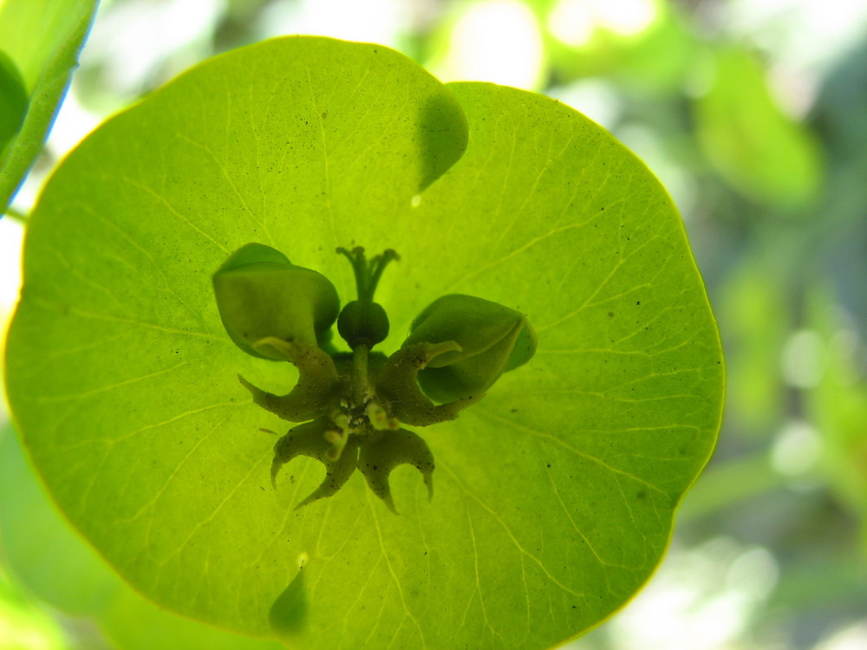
[request] distance from camera to the green leaf at (756, 135)? (Unit: centimetres)
[reply] about 9.2 centimeters
[request] how far the green leaf at (756, 135) from the euphorbia cyathium at (361, 376)
(Unit: centimetres)
[reply] about 6.4 centimeters
[request] Range to the euphorbia cyathium at (361, 376)? (Unit: centimetres)
[reply] about 3.6 centimeters
